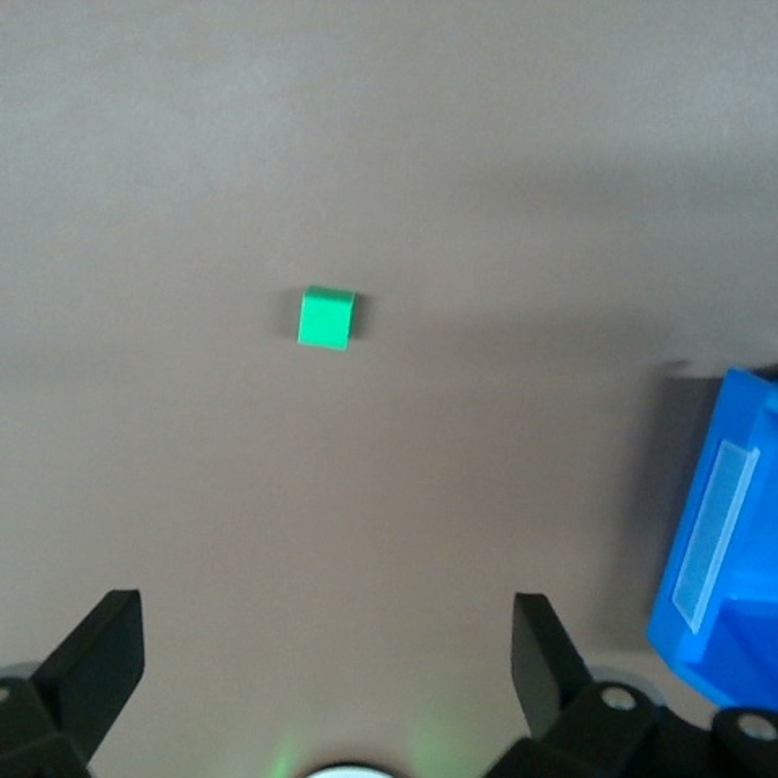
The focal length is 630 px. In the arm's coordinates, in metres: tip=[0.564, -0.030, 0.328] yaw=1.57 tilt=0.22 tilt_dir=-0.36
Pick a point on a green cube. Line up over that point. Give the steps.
Green cube: pixel (326, 318)
Where the gripper would land: (386, 351)
Gap right in the picture: about -0.040 m
Gap up in the picture: about 0.032 m
Picture right, in the arm's axes = (cos(yaw), sin(yaw)) = (cos(1.57), sin(1.57)) = (0.001, 1.000)
Picture up, in the arm's axes = (-sin(yaw), cos(yaw)) = (-1.000, 0.001)
Move = gap right * picture right + gap up * picture up = -0.040 * (0.001, 1.000) + 0.032 * (-1.000, 0.001) = (-0.032, -0.040) m
Target = tip + move = (0.564, -0.030) + (-0.032, -0.040) = (0.532, -0.070) m
Distance to move = sqrt((-0.032)^2 + (-0.040)^2) = 0.051 m
Lined up already (within 0.02 m)? 0.051 >= 0.02, so no
